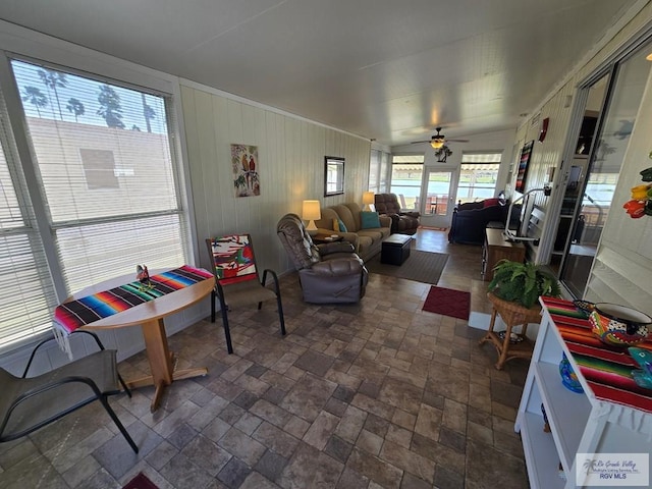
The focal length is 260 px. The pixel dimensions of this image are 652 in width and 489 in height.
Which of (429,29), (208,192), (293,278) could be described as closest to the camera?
(429,29)

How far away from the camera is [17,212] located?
165 cm

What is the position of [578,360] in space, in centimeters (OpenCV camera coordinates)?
(92, 42, 95)

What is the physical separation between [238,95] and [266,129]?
0.56 metres

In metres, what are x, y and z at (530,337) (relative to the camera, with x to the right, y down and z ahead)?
(1.89, 0.86, 2.40)

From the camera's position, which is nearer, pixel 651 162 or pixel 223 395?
pixel 651 162

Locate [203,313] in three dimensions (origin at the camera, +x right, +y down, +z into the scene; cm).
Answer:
(-138, 77, 290)

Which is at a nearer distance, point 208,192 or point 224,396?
point 224,396

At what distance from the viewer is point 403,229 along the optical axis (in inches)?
260

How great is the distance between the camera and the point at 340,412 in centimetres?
174

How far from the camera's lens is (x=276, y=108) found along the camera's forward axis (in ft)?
11.5

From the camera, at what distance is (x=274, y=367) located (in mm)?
2143

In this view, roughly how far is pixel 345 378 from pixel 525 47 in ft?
10.3

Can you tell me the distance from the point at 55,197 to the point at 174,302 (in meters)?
1.12

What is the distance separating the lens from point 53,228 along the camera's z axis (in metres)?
1.80

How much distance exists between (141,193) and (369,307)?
8.55ft

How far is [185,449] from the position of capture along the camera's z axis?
1497 mm

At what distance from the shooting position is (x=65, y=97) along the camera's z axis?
1775 millimetres

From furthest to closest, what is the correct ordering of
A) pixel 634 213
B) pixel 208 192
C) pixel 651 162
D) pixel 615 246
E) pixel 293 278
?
pixel 293 278
pixel 208 192
pixel 615 246
pixel 651 162
pixel 634 213

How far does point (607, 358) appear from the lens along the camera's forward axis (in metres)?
0.96

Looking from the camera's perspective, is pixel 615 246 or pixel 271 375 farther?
pixel 271 375

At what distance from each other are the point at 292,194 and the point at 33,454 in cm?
351

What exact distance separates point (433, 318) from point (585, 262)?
4.51 feet
